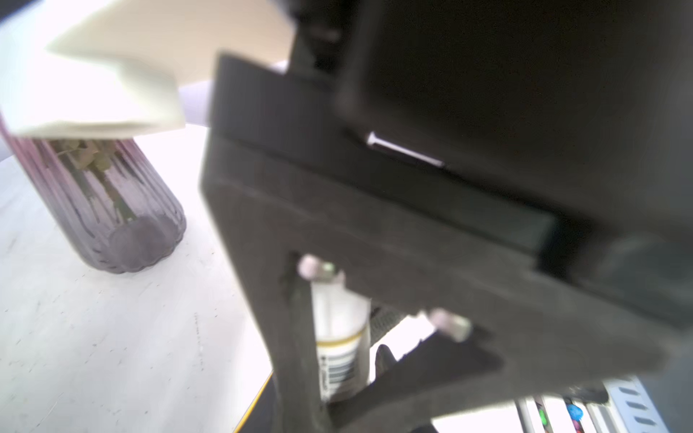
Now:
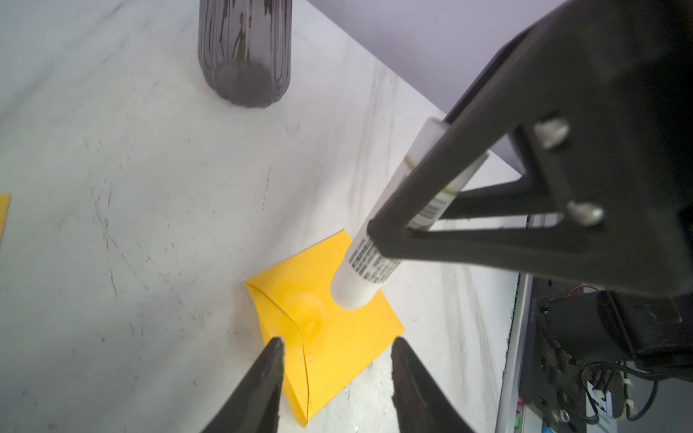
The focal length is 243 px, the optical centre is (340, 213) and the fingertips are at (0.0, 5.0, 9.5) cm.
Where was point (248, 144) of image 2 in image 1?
[164, 305]
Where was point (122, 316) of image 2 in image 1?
out of view
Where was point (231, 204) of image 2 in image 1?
[164, 387]
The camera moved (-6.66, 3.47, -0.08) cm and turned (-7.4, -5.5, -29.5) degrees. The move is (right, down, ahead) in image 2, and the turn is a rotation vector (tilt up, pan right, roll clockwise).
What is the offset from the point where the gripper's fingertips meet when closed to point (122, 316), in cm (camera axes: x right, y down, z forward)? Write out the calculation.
Same point in image 1: out of view, so can't triangulate
Depth by eye ≈ 17.2 cm
Right of the camera ≈ -15.4 cm
Down from the camera ≈ 6.9 cm
Offset = (right, down, depth) − fingertips = (-15.4, 6.9, 17.2) − (0.0, 5.0, 9.5) = (-15.4, 1.9, 7.7) cm
Is that point where the fingertips would close? no
